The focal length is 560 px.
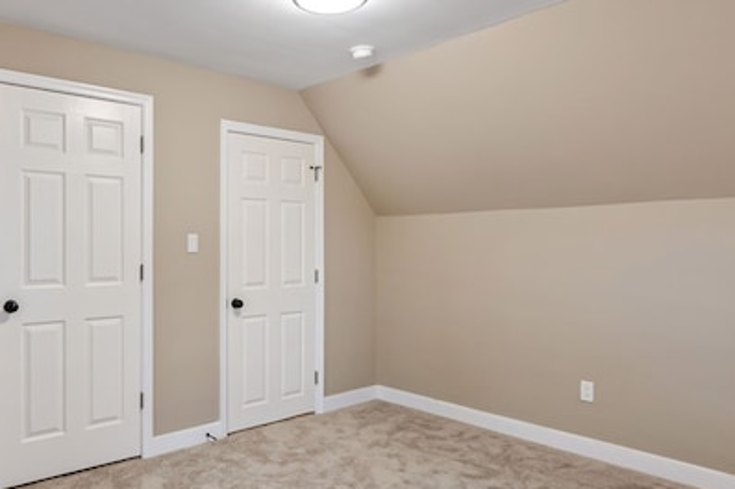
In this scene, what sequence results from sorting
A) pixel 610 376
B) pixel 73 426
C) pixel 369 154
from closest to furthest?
pixel 73 426, pixel 610 376, pixel 369 154

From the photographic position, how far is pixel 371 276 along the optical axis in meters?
4.68

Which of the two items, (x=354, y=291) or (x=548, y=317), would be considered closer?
(x=548, y=317)

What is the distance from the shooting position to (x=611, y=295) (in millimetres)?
3532

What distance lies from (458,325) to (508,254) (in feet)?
2.08

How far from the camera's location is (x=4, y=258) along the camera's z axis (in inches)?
102

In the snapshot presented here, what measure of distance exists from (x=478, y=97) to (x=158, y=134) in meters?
1.91

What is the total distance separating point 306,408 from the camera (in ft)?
13.4

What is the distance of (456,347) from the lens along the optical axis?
421cm

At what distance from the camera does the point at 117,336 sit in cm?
301

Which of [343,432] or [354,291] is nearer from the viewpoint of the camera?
[343,432]

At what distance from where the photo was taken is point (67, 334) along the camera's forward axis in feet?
9.20

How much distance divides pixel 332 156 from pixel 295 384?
1.76 metres

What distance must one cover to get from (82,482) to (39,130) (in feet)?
6.17

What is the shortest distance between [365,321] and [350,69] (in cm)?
200

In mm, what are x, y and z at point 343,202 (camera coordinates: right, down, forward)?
(-211, -323, 4439)

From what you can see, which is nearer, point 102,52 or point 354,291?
point 102,52

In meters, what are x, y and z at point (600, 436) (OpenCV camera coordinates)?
(1.37, 1.16, 3.53)

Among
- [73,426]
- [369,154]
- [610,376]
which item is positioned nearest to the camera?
[73,426]

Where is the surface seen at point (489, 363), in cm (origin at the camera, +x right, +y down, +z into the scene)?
(83, 84, 403)

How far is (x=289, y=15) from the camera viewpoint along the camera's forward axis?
8.95 ft

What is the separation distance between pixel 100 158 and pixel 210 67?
0.94 m

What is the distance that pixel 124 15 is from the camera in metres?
2.63
